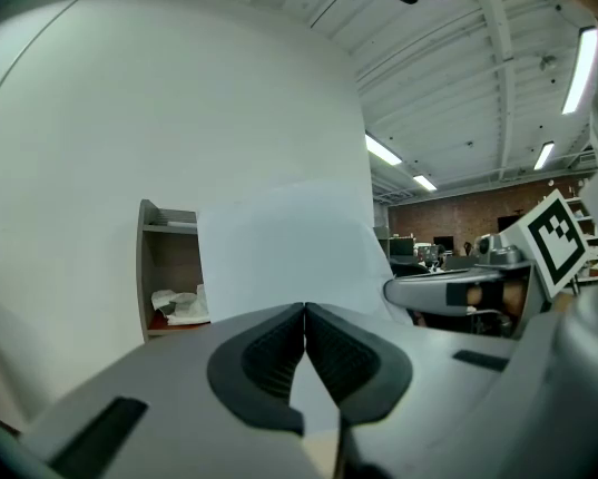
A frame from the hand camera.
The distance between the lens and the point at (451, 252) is 351.2 centimeters.
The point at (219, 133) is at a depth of 46.6 centimeters.
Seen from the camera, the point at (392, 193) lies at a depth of 408.5 centimeters.
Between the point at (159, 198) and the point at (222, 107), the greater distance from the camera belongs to the point at (222, 107).
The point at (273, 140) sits 57.2 centimeters from the camera.
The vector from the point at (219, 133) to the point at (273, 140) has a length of 19.9 centimeters.
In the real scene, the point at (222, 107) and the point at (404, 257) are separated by 287.4 centimeters, point to point.
